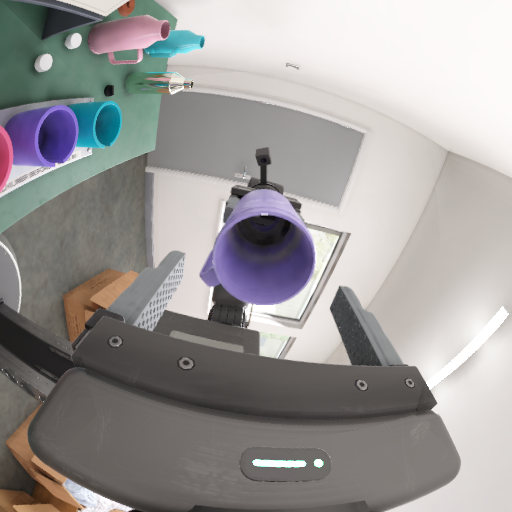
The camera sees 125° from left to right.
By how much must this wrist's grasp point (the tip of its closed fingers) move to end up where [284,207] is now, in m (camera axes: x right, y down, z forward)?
(0.019, -0.057, 0.035)

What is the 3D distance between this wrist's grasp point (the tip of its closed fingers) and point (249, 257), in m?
0.12

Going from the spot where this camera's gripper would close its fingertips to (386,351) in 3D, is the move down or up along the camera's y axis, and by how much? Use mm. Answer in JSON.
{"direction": "down", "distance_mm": 27}

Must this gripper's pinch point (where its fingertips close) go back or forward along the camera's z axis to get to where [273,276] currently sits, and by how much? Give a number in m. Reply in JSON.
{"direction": "forward", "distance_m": 0.077}

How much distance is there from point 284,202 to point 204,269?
0.10m

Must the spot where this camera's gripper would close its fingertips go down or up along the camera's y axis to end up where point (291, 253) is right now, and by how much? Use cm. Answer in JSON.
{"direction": "up", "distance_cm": 2.0}

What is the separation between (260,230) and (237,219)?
168mm

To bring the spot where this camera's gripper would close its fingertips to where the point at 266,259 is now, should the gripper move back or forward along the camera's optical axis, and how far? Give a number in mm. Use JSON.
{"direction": "forward", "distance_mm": 119}

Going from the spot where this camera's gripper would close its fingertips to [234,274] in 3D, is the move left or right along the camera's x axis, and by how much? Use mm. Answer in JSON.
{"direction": "left", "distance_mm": 23}

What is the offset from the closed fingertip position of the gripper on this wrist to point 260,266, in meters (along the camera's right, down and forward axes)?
(0.001, -0.006, 0.101)

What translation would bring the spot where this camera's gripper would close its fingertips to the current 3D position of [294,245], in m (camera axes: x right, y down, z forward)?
(0.038, -0.029, 0.099)

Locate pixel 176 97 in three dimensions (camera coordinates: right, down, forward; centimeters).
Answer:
(-72.3, -144.1, 170.8)

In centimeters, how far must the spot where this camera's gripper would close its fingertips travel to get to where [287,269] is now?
8.0

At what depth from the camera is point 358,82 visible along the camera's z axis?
3.324 ft

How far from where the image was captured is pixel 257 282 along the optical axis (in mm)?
220

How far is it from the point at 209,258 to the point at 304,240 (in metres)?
0.12

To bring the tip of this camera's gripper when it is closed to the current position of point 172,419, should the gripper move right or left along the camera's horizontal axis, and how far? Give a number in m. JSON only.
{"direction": "left", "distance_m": 0.021}

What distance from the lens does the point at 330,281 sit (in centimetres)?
274.5

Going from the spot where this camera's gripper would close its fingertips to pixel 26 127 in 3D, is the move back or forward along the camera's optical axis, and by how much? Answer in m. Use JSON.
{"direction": "forward", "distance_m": 0.024}

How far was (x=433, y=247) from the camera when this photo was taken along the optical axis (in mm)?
1892
